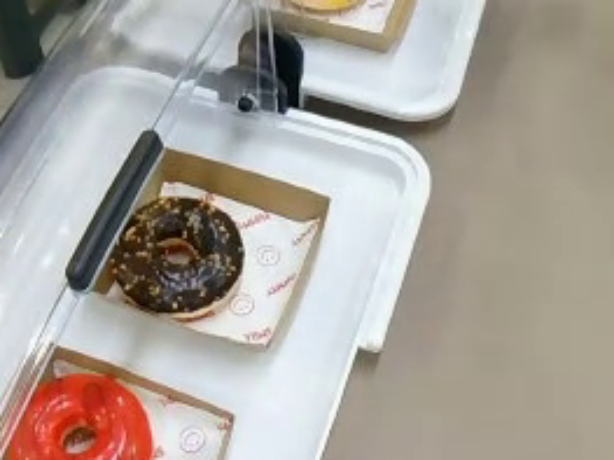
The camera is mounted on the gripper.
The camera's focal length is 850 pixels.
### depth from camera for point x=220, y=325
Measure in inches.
22.8

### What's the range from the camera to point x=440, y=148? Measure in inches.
27.1

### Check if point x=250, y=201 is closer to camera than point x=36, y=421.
No

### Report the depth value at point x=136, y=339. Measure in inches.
22.7

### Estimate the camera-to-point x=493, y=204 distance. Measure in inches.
26.0

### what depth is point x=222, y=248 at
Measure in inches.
23.4

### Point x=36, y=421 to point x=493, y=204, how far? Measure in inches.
15.0

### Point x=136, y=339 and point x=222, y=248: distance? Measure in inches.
3.5

